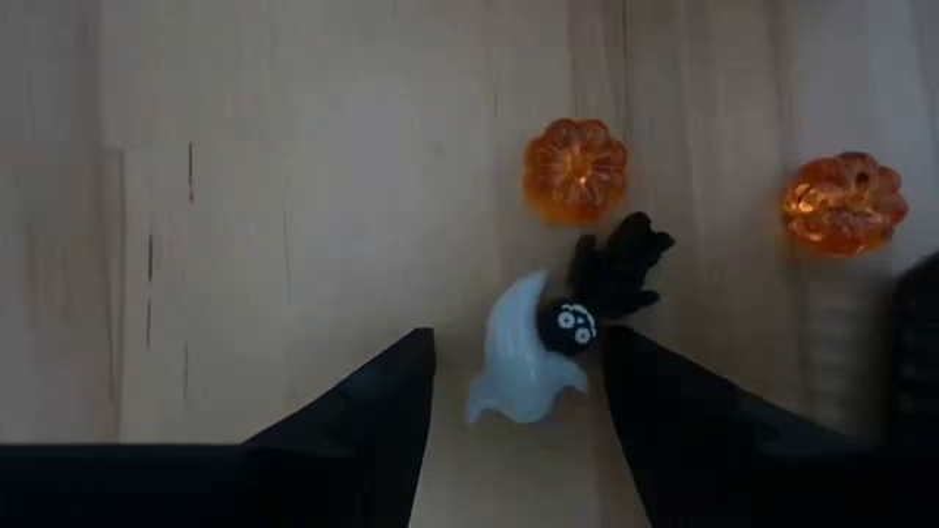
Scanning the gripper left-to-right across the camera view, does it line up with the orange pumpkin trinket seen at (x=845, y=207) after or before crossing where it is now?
after
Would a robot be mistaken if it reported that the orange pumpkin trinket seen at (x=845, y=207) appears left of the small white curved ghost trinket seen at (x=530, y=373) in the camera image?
yes
